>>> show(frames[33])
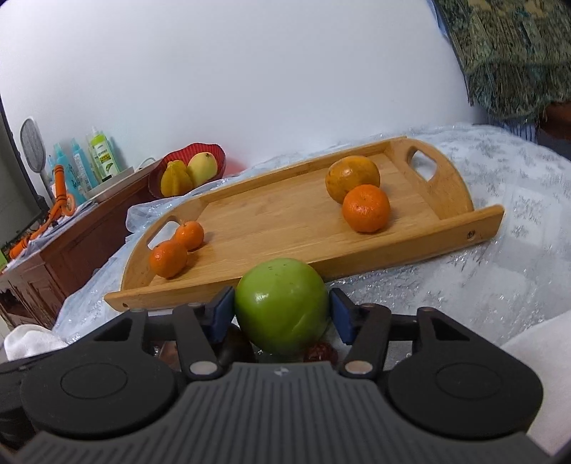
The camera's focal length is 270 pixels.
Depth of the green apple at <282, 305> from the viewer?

about 12 centimetres

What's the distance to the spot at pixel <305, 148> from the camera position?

about 72 centimetres

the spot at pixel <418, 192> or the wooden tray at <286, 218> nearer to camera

the spot at pixel <418, 192>

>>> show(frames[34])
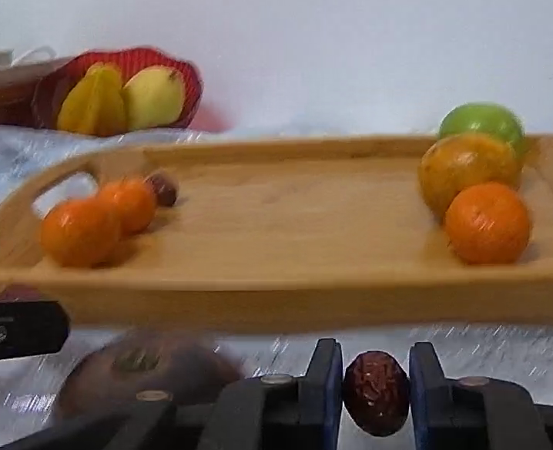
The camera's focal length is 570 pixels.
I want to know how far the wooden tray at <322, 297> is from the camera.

about 22 centimetres

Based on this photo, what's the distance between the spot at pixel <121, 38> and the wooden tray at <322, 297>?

about 73 centimetres

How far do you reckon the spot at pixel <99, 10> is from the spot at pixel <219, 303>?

about 73 centimetres

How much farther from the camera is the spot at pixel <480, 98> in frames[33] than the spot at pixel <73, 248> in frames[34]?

15 centimetres

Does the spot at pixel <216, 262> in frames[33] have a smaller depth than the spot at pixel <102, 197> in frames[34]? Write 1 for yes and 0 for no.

1

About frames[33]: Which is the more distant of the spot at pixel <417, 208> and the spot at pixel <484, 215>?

the spot at pixel <417, 208>

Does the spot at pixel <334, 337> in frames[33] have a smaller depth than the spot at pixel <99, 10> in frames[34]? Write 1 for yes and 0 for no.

1

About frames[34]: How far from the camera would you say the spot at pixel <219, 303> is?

about 23 centimetres

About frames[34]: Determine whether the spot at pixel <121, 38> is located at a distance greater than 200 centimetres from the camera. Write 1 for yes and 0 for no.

0

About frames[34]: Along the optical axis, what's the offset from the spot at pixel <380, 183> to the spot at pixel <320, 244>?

about -9 centimetres

